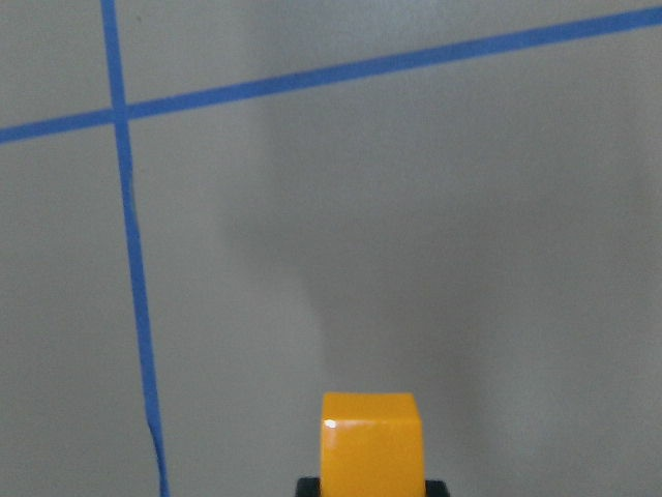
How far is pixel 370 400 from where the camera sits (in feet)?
0.548

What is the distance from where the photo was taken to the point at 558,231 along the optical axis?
26.5cm

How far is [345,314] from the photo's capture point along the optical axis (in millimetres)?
284

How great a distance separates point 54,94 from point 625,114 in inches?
13.65

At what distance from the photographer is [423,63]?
275 mm

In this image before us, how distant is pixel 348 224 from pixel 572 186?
12.6cm

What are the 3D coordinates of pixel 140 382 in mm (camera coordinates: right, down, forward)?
(-123, 87, 306)

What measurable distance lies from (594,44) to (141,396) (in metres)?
0.339

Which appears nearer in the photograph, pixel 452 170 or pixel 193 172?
pixel 452 170

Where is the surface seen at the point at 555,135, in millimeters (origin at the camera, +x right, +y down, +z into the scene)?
(124, -62, 264)

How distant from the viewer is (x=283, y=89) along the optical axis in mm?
289

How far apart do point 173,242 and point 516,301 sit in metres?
0.209

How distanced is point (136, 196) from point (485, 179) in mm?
215

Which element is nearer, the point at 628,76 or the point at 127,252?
the point at 628,76

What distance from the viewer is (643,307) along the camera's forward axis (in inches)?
10.16

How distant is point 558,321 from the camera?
26.5cm

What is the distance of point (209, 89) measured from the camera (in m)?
0.296

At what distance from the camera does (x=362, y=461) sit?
0.152 m

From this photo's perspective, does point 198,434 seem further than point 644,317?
Yes

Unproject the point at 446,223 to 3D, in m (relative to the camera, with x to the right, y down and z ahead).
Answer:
(0.065, -0.014, 0.274)

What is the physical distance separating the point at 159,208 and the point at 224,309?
0.249 feet
